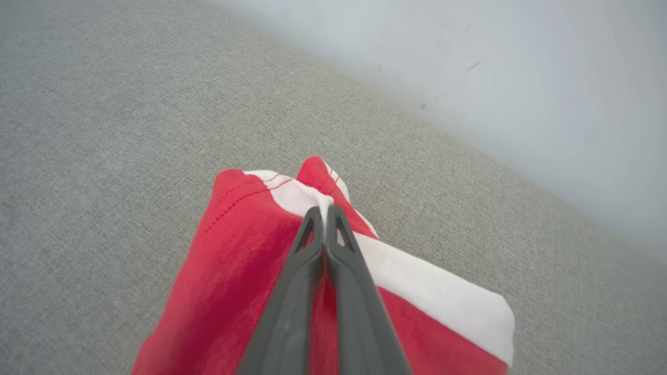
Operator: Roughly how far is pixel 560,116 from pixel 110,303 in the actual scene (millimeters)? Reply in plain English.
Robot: Measured point to point, pixel 560,116 and pixel 110,303 are 488 millimetres apart.
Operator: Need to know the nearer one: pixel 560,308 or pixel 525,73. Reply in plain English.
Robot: Comparing how far pixel 560,308 and pixel 525,73 are from the camera, the nearer is pixel 560,308.
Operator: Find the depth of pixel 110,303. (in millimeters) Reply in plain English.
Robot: Seen from the camera, pixel 110,303 lies at a depth of 135 millimetres.
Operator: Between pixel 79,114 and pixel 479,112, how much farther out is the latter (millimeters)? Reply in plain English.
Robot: The distance from the camera to pixel 479,112 minus the distance to pixel 79,114 comes out to 190 millimetres.
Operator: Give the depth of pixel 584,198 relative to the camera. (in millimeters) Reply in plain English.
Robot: From where the picture was taken, pixel 584,198 is about 376 millimetres away.
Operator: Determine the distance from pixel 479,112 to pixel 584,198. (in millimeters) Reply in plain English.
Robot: The actual distance between pixel 479,112 and pixel 584,198 is close to 212 millimetres.
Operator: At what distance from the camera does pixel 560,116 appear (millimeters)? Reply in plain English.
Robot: Pixel 560,116 is at a depth of 318 millimetres.
